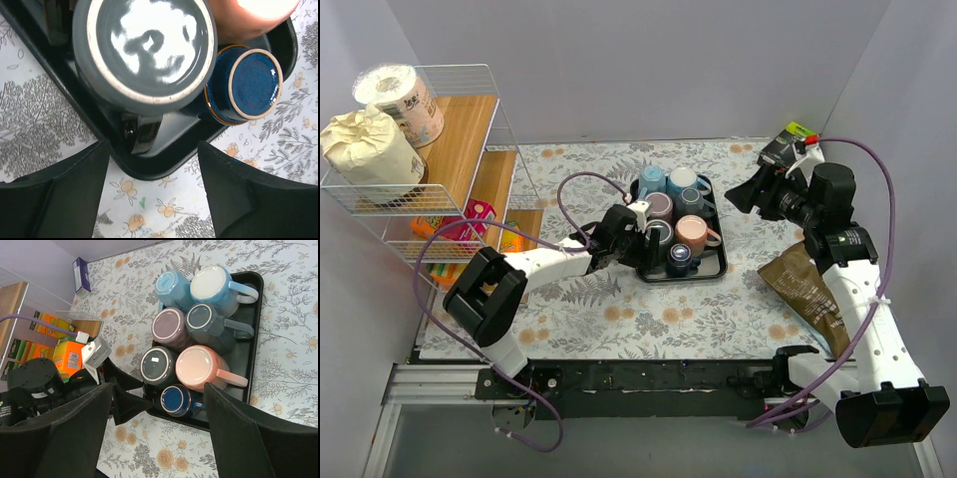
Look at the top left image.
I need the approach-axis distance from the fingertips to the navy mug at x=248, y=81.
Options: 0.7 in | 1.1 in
1.1 in
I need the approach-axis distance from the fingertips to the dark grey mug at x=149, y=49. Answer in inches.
0.4 in
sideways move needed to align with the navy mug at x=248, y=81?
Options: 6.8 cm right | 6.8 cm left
6.8 cm right
